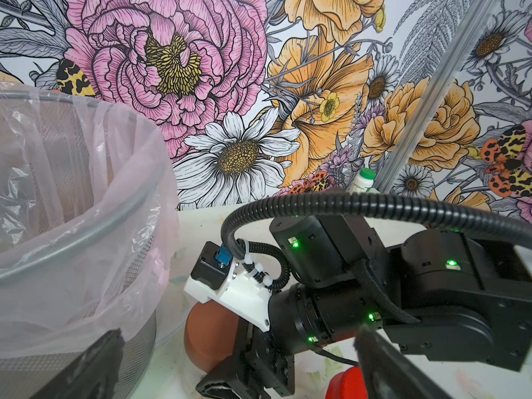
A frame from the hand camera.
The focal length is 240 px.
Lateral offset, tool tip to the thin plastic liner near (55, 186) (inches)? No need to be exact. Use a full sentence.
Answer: Laterally, the thin plastic liner near (55, 186) lies away from the gripper tips by 7 inches left.
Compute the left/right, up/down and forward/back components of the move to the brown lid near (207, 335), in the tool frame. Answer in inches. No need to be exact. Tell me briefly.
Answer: You'd move 2 inches left, 6 inches down and 4 inches forward.
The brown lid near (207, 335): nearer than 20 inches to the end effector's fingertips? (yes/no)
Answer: Yes.
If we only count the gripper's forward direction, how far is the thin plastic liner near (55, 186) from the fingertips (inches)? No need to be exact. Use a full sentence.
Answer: Along the tool axis, the thin plastic liner near (55, 186) sits beyond the tool tip by 6 inches.
